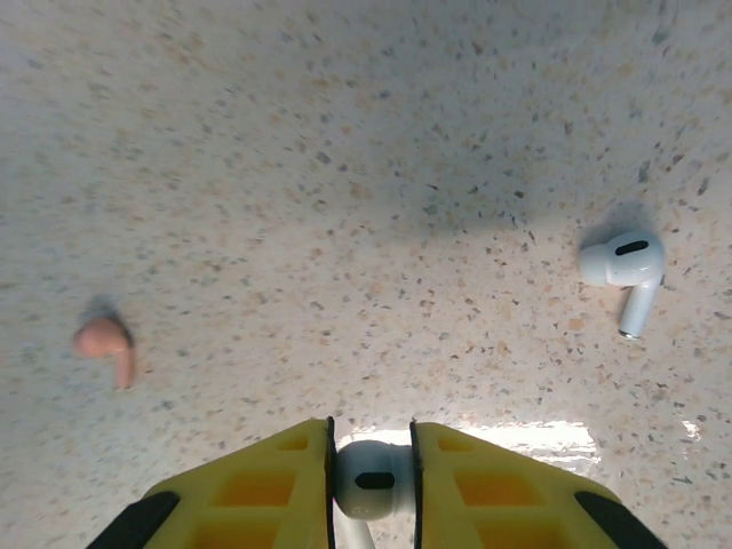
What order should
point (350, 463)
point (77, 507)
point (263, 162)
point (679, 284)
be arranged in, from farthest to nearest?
point (77, 507) → point (263, 162) → point (679, 284) → point (350, 463)

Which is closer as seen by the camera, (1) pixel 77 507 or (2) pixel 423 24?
(2) pixel 423 24

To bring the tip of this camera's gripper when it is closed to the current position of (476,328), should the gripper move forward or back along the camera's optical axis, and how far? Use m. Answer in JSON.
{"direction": "forward", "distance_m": 0.057}

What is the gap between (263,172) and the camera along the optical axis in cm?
15.7

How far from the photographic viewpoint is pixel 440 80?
0.450 ft

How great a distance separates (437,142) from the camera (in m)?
0.141

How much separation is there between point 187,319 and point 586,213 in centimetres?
14.9

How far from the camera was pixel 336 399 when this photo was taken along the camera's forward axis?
169mm

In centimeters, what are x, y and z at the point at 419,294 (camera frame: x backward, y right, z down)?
(-15.3, 1.8, 0.5)

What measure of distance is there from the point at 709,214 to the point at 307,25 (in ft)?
0.441

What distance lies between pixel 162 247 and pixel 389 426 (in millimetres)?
110

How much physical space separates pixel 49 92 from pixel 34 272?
7.5cm

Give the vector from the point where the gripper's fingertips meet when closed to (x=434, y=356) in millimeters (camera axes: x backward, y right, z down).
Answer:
(-63, 22, -8)

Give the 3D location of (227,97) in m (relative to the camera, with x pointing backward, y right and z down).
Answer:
(-0.155, -0.049, -0.063)

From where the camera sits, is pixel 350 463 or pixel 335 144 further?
pixel 335 144

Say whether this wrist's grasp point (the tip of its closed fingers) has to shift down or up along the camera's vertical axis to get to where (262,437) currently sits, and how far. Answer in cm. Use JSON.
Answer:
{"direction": "down", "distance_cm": 2.9}

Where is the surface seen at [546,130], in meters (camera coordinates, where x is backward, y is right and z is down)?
(-0.133, 0.053, -0.044)

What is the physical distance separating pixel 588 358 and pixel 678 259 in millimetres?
40

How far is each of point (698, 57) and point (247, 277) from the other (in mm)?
154

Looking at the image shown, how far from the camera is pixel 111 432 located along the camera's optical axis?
0.200 metres

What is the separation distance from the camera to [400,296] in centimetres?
15.4

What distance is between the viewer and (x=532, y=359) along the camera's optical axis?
0.485 feet

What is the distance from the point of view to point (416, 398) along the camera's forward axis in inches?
6.32

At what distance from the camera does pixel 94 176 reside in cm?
17.4

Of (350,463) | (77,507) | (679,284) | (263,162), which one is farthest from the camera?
(77,507)

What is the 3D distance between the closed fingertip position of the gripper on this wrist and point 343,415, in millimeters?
79

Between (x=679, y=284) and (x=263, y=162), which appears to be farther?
(x=263, y=162)
